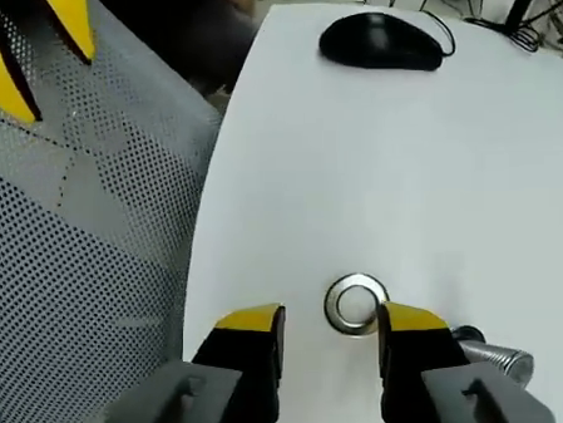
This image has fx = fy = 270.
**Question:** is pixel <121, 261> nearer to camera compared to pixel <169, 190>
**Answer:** Yes

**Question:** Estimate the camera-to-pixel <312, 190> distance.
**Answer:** ~16.5 cm

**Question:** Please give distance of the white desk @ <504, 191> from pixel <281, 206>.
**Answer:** ~16.0 cm

